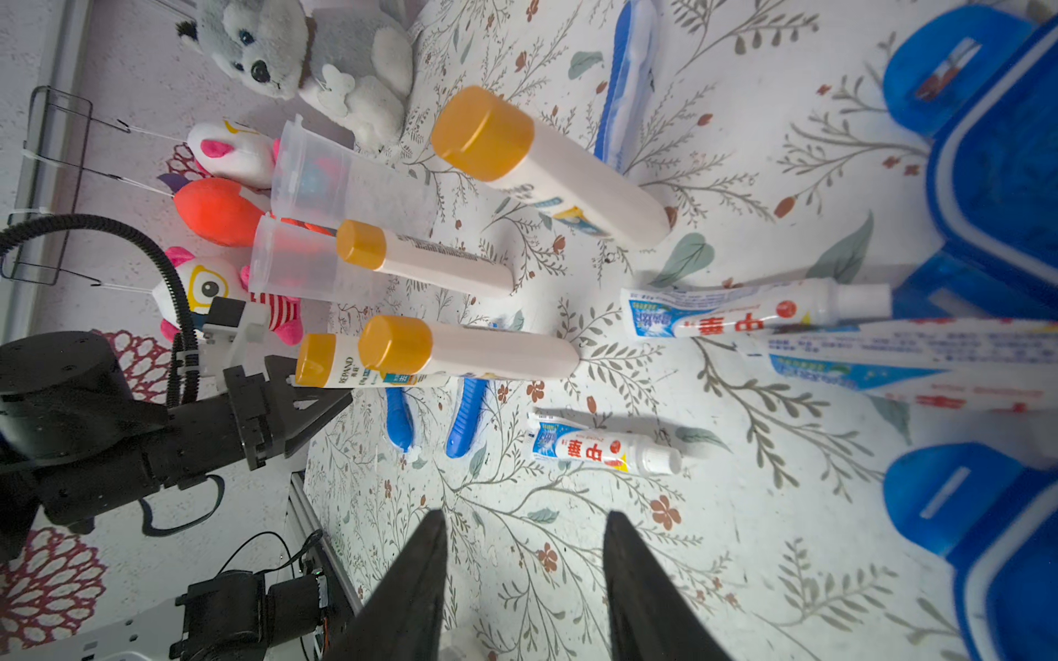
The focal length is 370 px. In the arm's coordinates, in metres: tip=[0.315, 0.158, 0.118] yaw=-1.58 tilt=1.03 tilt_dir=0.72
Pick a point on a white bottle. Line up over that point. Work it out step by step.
White bottle: at (505, 147)
Spot straight below the gripper: (707, 486)
Offset right in the image ≈ -0.007 m
Offset up in the image ≈ 0.109 m
Image right, in the arm's axes = (cos(yaw), sin(yaw)) = (cos(-1.58), sin(-1.58)) = (-0.009, -1.000)
Image up, in the arm's axes = (-sin(yaw), cos(yaw)) = (1.000, -0.009)
Move = offset right × image right + offset up × image up = -0.007 × (-0.009, -1.000) + 0.109 × (1.000, -0.009) = (0.109, 0.006) m
New position = tip + move = (0.315, 0.158) + (0.109, 0.006) = (0.424, 0.164) m
Distance to move = √(0.109² + 0.006²) = 0.109 m
Lined up before the move (within 0.02 m)? 0.109 ≥ 0.02, so no
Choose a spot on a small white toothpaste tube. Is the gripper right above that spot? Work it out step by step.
Small white toothpaste tube: at (560, 439)
Spot straight below the gripper: (707, 486)
Offset right in the image ≈ -0.074 m
Offset up in the image ≈ 0.016 m
Image right, in the arm's axes = (cos(yaw), sin(yaw)) = (cos(-1.58), sin(-1.58)) = (-0.009, -1.000)
Image up, in the arm's axes = (-sin(yaw), cos(yaw)) = (1.000, -0.009)
Move = offset right × image right + offset up × image up = -0.074 × (-0.009, -1.000) + 0.016 × (1.000, -0.009) = (0.017, 0.074) m
New position = tip + move = (0.315, 0.158) + (0.017, 0.074) = (0.332, 0.232) m
Distance to move = √(0.017² + 0.074²) = 0.076 m
Lined up (within 0.02 m)? 0.076 ≥ 0.02, so no
